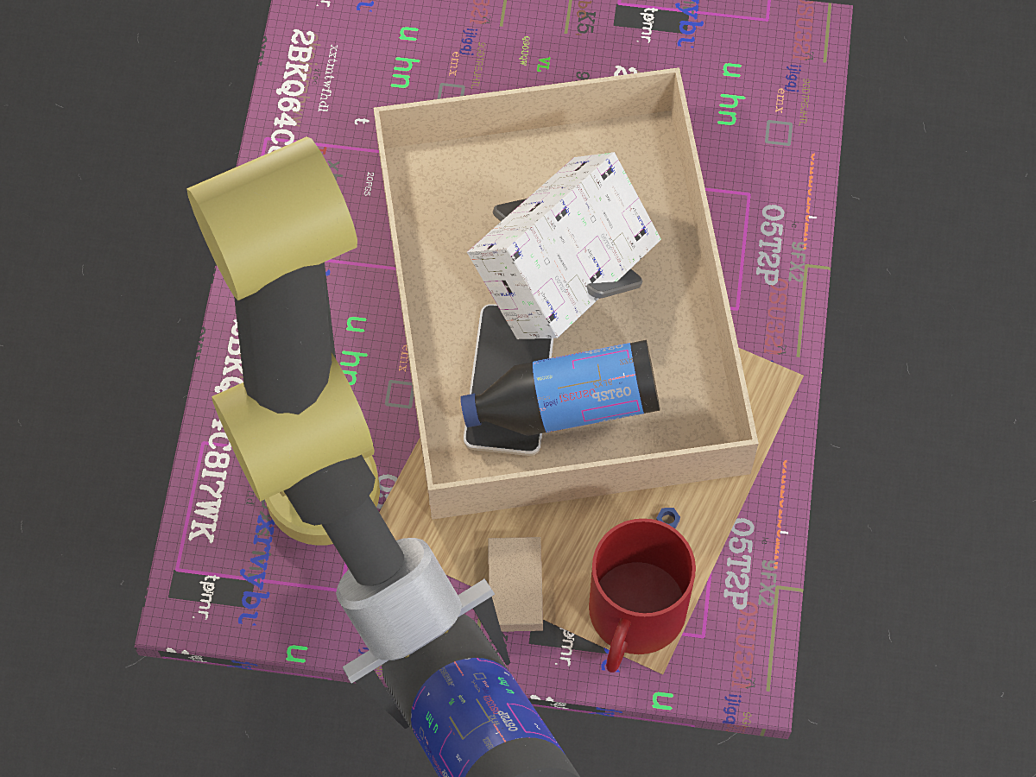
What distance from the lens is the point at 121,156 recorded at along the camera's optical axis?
113.79 inches

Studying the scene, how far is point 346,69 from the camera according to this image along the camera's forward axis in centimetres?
222.1

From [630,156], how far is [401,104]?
0.776 ft

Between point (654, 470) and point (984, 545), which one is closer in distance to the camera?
point (654, 470)

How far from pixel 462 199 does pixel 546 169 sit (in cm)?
8.9

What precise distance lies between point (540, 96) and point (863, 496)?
0.808 m

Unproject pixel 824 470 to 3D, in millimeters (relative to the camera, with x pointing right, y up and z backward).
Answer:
(380, -102, -2708)

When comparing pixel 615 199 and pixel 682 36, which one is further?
pixel 682 36

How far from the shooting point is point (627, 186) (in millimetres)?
2061

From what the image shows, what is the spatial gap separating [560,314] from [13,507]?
38.26 inches

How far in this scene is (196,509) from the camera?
203.0 cm

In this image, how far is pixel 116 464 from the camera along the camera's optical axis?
8.906 feet

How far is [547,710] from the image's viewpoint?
101.85 inches

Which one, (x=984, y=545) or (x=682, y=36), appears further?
(x=984, y=545)

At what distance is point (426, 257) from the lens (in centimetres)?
213.0

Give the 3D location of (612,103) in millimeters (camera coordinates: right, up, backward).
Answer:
(93, 282, -2165)

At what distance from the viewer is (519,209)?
2049 mm
